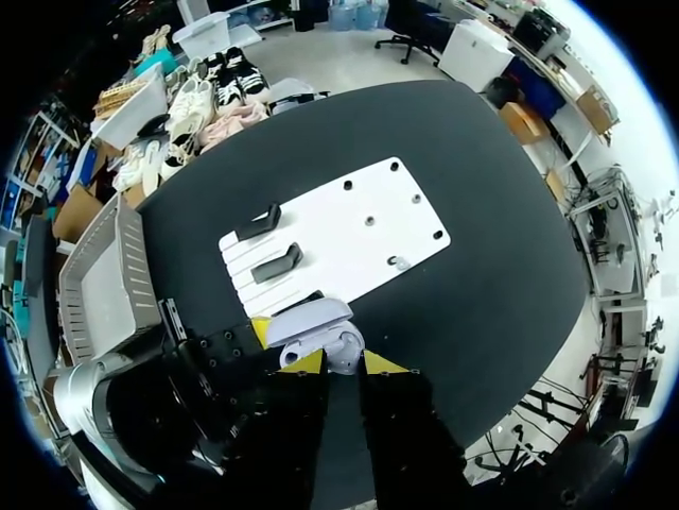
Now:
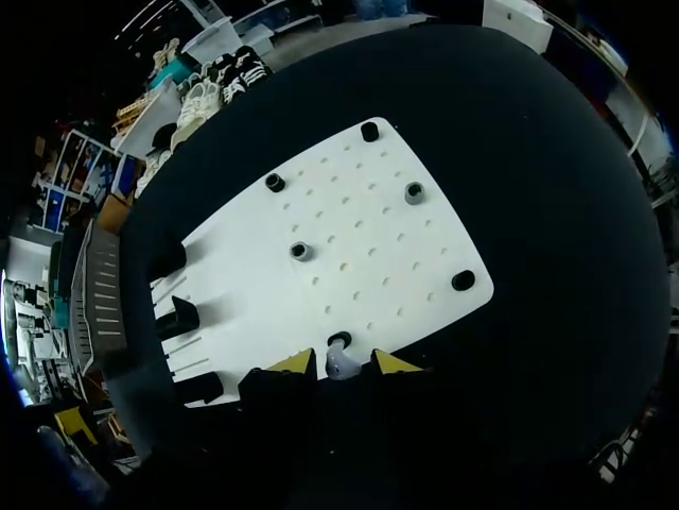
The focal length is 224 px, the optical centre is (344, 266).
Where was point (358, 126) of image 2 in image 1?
[388, 163]
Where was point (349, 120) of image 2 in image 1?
[380, 154]
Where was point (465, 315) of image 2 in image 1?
[441, 250]
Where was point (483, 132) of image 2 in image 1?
[445, 169]
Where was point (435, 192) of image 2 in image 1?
[425, 200]
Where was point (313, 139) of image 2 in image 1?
[361, 163]
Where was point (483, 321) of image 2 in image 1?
[448, 254]
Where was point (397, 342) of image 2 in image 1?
[416, 262]
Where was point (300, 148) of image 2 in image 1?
[354, 166]
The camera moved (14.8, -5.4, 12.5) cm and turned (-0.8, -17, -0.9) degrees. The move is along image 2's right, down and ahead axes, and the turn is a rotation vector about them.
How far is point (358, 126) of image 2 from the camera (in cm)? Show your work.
Same point in image 1: (388, 163)
Lens distortion: too large to triangulate
Depth by eye ≈ 15.3 cm
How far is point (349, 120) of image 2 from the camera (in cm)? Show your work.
Same point in image 1: (380, 154)
Lens distortion: too large to triangulate
Depth by eye ≈ 16.4 cm
